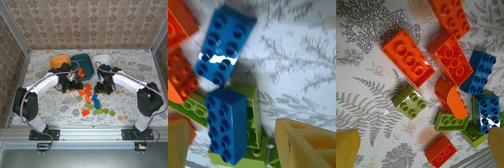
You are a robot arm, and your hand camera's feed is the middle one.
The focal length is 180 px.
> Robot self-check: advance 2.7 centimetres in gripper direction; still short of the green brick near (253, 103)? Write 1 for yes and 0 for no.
1
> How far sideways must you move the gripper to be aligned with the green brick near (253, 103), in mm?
Roughly 20 millimetres to the right for the green brick near (253, 103).
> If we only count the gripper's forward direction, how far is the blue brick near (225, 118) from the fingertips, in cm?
That'd be 4.2 centimetres.
